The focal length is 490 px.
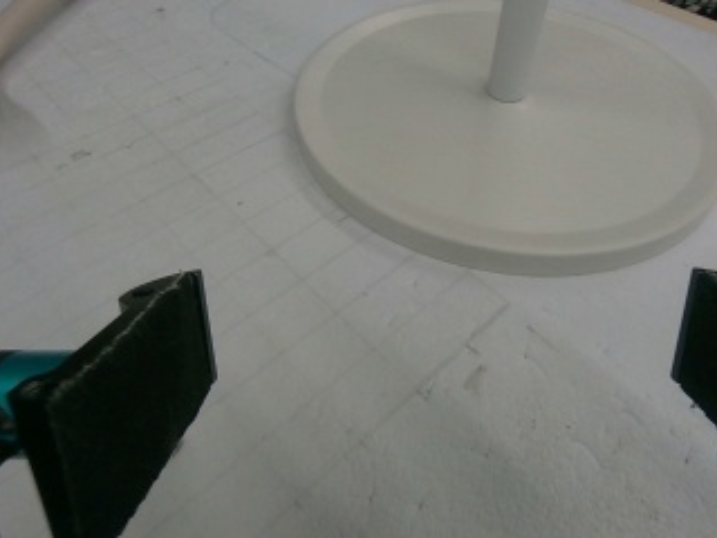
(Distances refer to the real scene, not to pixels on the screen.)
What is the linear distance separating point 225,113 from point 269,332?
13.2 centimetres

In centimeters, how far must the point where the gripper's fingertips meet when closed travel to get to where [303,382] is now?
6.0

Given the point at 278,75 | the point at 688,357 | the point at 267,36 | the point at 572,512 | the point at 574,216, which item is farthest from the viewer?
the point at 267,36

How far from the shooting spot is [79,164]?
22.3 centimetres

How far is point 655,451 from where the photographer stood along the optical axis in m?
0.136

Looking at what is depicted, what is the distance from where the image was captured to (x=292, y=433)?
14.3 cm

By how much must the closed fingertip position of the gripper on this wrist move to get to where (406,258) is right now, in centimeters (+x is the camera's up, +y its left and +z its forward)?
(1.0, -0.2, 7.2)

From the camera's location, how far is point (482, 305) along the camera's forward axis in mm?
169

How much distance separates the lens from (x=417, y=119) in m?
0.221

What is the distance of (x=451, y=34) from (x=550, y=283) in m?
0.166

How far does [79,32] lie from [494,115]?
0.836 feet

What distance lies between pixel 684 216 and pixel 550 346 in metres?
0.082

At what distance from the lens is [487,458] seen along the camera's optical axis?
0.137m

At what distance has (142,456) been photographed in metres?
0.074

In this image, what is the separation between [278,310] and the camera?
170 millimetres

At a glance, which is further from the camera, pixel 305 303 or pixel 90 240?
pixel 90 240

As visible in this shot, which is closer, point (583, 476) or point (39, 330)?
point (583, 476)

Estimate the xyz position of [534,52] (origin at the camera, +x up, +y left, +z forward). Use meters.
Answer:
(0.098, -0.080, 0.216)

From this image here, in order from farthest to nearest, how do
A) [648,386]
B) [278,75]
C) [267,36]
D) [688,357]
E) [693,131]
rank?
1. [267,36]
2. [278,75]
3. [693,131]
4. [648,386]
5. [688,357]

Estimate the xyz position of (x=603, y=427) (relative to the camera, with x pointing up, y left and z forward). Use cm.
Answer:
(-4.8, -7.4, 14.2)

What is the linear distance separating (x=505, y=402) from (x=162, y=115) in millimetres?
208

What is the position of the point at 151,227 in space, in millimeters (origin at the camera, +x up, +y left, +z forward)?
(16, 81, 197)

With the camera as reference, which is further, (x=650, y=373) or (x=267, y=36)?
(x=267, y=36)

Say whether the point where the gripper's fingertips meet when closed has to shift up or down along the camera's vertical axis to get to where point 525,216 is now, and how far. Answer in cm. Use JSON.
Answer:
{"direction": "up", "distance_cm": 2.7}

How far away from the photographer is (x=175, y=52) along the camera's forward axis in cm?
28.5

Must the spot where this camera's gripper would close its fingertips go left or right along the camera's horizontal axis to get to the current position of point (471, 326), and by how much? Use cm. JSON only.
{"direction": "right", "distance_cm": 2.3}

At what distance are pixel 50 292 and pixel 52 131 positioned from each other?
103 mm
